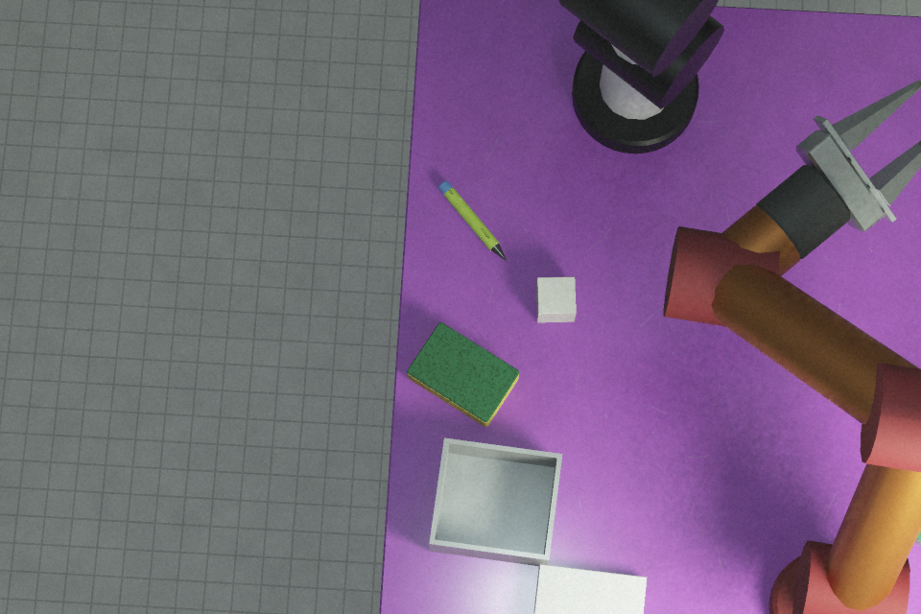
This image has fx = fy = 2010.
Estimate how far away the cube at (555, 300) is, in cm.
214.4
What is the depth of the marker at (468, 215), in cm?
222.9
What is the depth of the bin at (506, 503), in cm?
212.8
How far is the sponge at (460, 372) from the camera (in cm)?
215.5
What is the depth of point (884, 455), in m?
1.694
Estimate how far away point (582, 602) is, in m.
2.084
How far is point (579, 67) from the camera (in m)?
2.219
